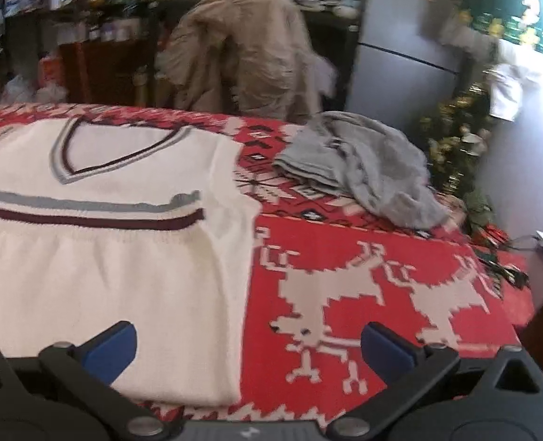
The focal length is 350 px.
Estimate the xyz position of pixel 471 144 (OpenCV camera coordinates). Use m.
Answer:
(0.796, -0.310, 1.207)

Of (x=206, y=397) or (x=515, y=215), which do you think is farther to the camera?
(x=515, y=215)

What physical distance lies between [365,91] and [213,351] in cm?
151.7

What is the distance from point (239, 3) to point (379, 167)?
0.853m

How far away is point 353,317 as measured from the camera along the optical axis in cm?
24.9

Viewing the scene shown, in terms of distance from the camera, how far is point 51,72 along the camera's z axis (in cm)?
171.5

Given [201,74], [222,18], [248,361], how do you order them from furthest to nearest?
[201,74]
[222,18]
[248,361]

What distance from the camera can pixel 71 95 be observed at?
171.2 cm

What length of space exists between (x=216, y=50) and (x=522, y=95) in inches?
43.75

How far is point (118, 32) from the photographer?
5.245ft

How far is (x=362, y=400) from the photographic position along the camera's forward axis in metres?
0.190

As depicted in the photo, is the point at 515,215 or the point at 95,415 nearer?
the point at 95,415

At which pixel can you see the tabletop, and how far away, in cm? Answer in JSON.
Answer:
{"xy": [381, 268], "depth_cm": 30.2}

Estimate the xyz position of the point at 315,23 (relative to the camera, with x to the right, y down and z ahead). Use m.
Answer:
(0.208, -0.885, 1.388)

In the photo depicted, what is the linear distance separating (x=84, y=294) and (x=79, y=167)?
21.9cm

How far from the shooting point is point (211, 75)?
3.791 feet

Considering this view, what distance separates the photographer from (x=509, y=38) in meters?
0.819

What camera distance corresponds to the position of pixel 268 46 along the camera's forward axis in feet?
3.181

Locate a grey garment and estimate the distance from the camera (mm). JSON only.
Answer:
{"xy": [362, 164], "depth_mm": 423}
